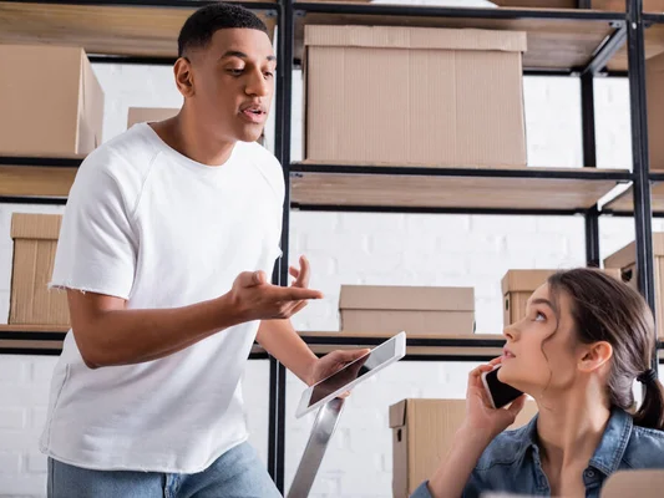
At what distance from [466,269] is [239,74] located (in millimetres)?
1613

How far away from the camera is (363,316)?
2.43 meters

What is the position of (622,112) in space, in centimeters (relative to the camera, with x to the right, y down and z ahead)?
(101, -47, 329)

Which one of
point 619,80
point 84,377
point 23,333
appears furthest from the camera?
point 619,80

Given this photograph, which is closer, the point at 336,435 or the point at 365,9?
the point at 365,9

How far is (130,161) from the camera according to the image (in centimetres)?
159

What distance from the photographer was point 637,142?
2449 millimetres

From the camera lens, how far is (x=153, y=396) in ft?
5.17

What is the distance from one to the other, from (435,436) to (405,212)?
79 centimetres

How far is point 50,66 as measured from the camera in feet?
7.80

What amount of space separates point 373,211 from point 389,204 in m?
0.05

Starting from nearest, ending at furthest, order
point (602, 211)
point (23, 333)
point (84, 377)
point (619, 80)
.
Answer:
point (84, 377)
point (23, 333)
point (602, 211)
point (619, 80)

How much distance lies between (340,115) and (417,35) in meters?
0.29

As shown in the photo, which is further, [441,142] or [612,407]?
[441,142]

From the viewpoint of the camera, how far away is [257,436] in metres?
3.02

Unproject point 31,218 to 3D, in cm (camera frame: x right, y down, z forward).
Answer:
(-74, -8, 236)

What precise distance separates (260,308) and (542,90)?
2.21 metres

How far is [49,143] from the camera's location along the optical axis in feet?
7.73

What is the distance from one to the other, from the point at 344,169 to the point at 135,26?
2.37 feet

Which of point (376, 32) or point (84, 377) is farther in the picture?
point (376, 32)

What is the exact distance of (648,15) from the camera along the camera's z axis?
8.22 feet

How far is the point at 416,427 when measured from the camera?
2.26 meters

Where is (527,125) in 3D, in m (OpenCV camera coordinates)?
(0.67, -0.42, 3.26)
